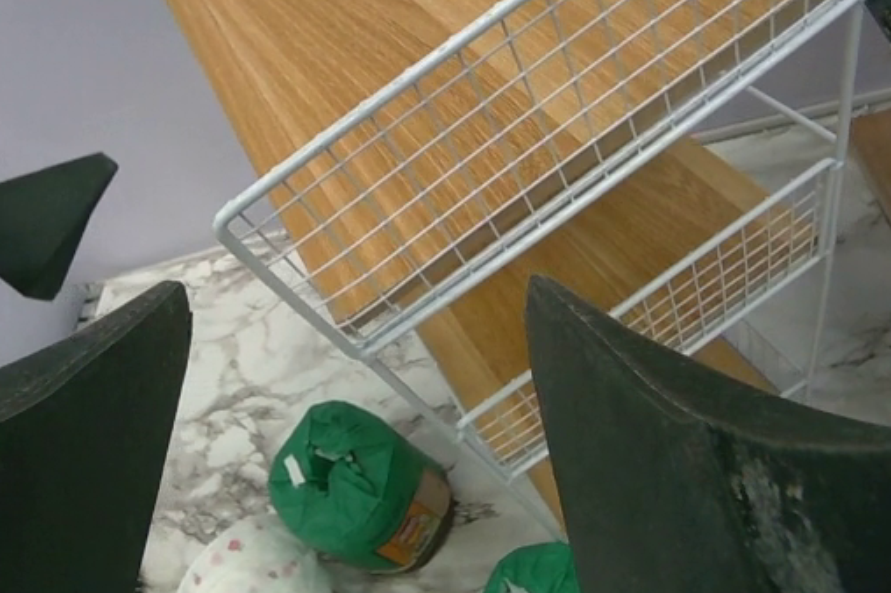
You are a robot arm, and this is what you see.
the green roll seen at (360, 495) how wide
Report lengths in centimetres. -> 9.6 cm.
distance from camera to the green roll seen at (360, 495)? Report lengths in centimetres. -> 48.5 cm.
Give me a length estimate for the green roll seen at (360, 495). Report lengths in centimetres. -> 14.4 cm.
